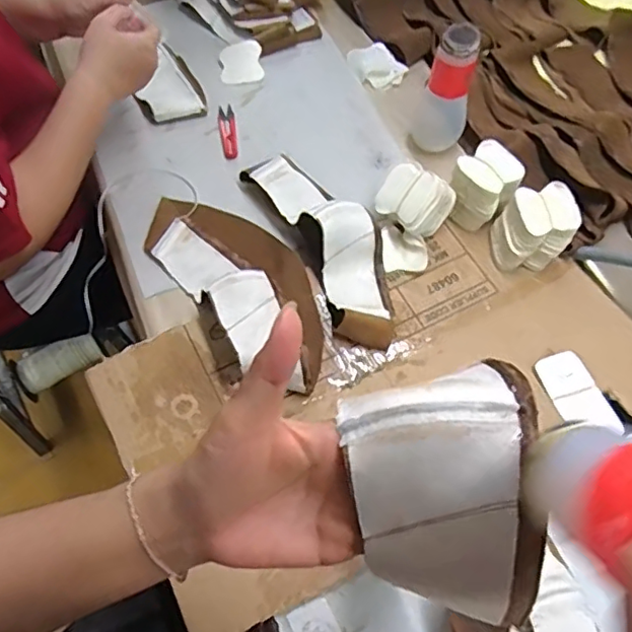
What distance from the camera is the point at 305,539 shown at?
28.1 cm

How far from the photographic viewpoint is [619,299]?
725 mm

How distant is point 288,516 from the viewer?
27.8cm

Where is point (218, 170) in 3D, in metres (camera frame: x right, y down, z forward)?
(-0.135, -0.201, 0.799)

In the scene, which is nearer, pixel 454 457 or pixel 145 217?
pixel 454 457

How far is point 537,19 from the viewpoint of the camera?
2.972ft

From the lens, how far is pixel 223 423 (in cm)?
24.9

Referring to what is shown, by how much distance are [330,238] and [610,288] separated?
35.4 cm

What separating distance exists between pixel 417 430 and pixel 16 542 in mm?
217

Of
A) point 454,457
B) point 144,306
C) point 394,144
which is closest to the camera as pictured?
point 454,457

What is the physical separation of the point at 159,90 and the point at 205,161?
0.434 feet

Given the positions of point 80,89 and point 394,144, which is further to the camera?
point 394,144

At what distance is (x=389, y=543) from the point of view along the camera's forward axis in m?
0.279

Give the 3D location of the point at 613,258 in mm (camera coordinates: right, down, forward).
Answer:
(354, -69, 710)

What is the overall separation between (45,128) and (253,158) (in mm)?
271

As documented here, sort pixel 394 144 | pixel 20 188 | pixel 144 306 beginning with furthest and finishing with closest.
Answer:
pixel 394 144, pixel 144 306, pixel 20 188

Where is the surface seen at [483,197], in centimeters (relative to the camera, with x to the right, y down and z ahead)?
(20.2, -14.4, 71.4)

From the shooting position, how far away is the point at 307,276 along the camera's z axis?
72.0cm

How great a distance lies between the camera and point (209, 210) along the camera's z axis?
769 mm

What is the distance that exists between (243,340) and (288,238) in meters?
0.170

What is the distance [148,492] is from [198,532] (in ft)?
0.109

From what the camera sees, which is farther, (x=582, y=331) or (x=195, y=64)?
(x=195, y=64)

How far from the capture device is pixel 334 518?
279 mm
